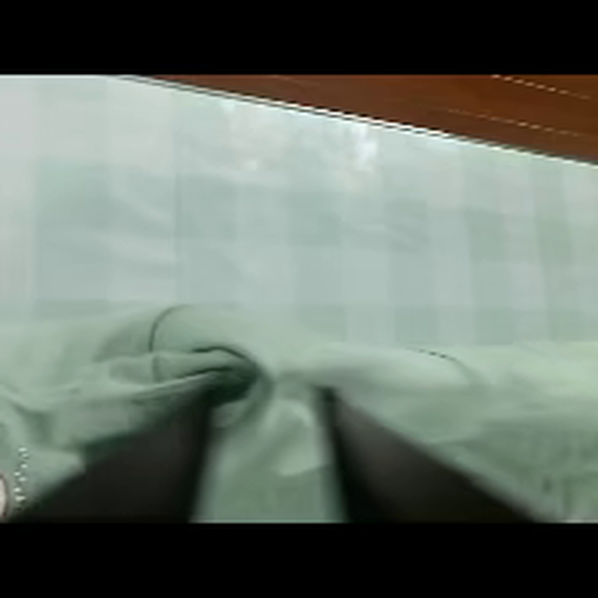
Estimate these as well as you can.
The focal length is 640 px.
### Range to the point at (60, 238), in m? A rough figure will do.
approximately 0.34 m

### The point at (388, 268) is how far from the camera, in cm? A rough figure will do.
approximately 44 cm

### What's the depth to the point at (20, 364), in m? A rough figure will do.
approximately 0.32 m

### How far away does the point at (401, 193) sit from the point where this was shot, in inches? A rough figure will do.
approximately 18 in

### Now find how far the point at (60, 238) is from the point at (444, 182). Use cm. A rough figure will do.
approximately 28 cm

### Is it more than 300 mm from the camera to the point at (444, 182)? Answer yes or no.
yes

